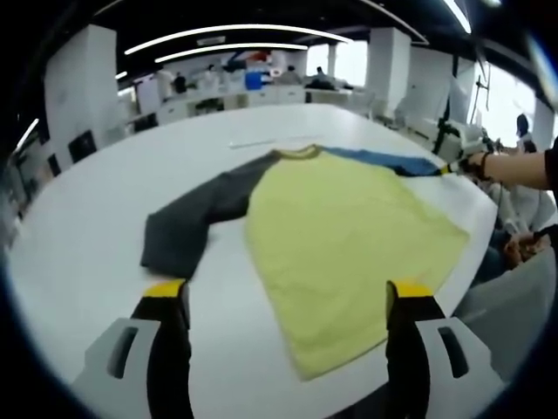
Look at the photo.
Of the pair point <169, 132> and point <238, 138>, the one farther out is point <169, 132>.
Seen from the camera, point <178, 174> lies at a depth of 0.396 m.
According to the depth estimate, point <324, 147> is 0.488 m from the camera.
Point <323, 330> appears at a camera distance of 0.153 m.
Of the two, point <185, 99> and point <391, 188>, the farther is point <185, 99>.
